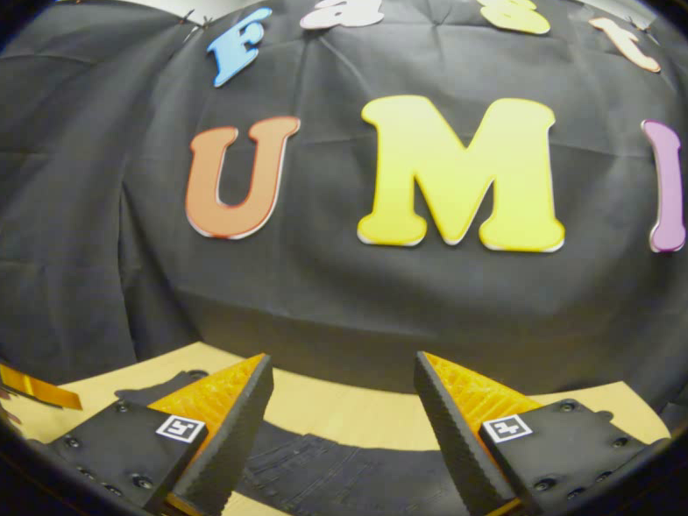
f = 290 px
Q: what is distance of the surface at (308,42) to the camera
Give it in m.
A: 0.533m.
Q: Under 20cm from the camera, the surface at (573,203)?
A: No.
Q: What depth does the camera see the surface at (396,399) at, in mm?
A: 564mm.
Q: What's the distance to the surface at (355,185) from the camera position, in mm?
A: 518mm.
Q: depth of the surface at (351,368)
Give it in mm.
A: 594mm.
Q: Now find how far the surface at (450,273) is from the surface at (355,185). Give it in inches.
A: 10.1in.
